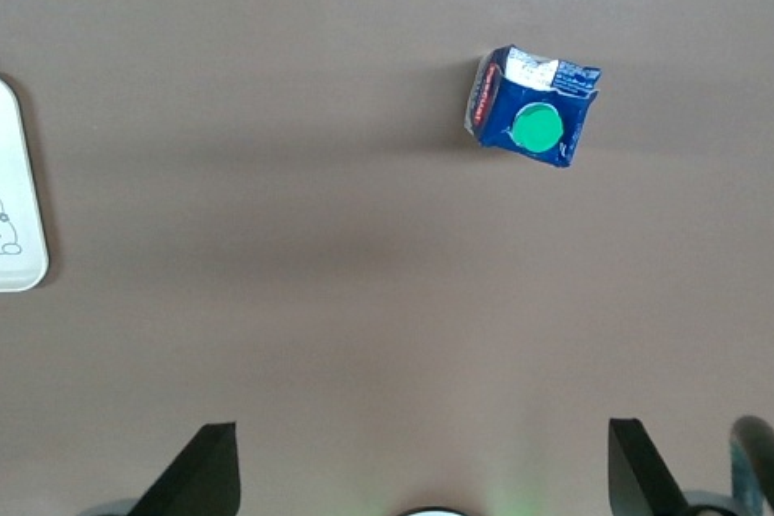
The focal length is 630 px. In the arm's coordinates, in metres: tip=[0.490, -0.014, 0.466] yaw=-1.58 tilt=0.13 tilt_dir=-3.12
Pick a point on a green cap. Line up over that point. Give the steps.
Green cap: pixel (537, 127)
Where the gripper would land: (446, 147)
Offset right in the picture ≈ 0.064 m
Offset up in the picture ≈ 0.045 m
Picture right, in the arm's axes = (cos(yaw), sin(yaw)) = (cos(-1.58), sin(-1.58)) = (-0.009, -1.000)
Picture up, in the arm's axes = (-sin(yaw), cos(yaw)) = (1.000, -0.009)
Move = offset right × picture right + offset up × picture up = 0.064 × (-0.009, -1.000) + 0.045 × (1.000, -0.009) = (0.044, -0.064) m
Target = tip + move = (0.490, -0.014) + (0.044, -0.064) = (0.534, -0.078) m
Distance to move = √(0.044² + (-0.064)²) = 0.078 m
Lined up already (within 0.02 m)? 0.078 ≥ 0.02, so no
